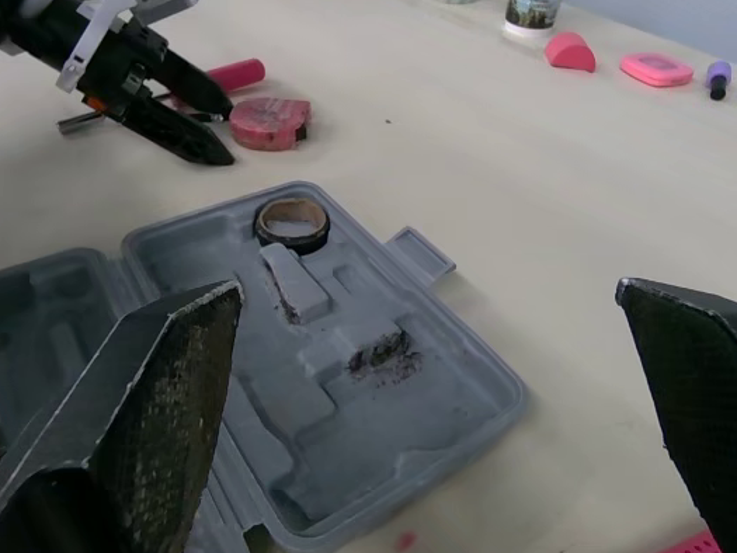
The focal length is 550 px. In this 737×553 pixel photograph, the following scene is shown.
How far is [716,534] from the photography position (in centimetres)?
7.5

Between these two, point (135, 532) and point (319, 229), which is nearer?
point (135, 532)

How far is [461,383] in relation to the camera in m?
0.244

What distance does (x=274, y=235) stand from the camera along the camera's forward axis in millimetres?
301

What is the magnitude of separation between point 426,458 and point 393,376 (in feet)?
0.151

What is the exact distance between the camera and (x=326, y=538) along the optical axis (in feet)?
0.600

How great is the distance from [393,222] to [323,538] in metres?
0.205

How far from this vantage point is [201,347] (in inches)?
3.22

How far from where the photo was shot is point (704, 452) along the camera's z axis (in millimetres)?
77

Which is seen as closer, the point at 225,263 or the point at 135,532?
the point at 135,532

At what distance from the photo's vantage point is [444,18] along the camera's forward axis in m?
0.668

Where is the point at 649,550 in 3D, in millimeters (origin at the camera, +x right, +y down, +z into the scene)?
(105, 103, 205)

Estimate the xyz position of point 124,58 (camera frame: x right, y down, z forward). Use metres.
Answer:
(-0.151, -0.135, 0.342)

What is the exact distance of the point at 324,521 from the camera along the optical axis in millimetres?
188

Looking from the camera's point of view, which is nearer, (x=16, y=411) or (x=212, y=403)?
(x=212, y=403)

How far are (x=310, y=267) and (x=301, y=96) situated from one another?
0.240 metres

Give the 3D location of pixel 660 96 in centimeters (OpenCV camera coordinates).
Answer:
(28.0, -17.3, 52.0)

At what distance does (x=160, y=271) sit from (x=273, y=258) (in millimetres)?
61

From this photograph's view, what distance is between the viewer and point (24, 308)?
0.890 feet

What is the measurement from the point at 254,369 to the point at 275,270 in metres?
0.059

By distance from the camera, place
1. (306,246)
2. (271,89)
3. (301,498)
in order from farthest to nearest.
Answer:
(271,89)
(306,246)
(301,498)

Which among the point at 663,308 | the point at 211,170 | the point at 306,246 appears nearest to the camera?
the point at 663,308

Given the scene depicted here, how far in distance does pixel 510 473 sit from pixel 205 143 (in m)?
0.283
